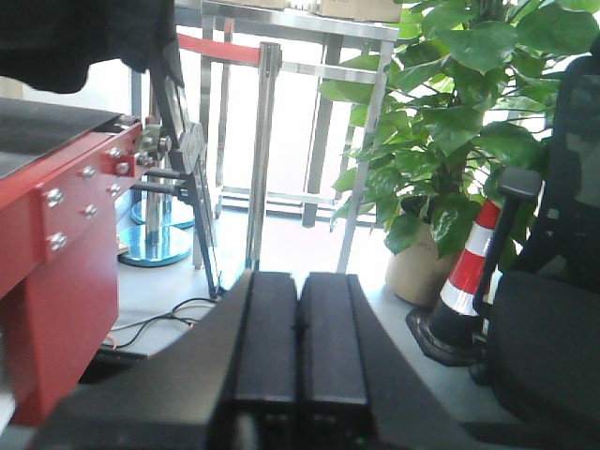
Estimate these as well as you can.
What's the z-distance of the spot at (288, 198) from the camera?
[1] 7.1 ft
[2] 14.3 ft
1
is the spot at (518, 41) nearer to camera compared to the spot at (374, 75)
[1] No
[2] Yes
2
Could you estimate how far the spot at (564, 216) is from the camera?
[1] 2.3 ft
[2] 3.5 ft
2
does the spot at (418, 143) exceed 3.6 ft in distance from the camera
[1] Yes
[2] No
1
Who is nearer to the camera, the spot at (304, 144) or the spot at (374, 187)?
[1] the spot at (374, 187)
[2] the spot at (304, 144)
1
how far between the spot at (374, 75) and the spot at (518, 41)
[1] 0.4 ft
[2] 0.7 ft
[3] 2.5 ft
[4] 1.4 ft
4
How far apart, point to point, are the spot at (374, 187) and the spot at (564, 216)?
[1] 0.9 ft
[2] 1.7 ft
2
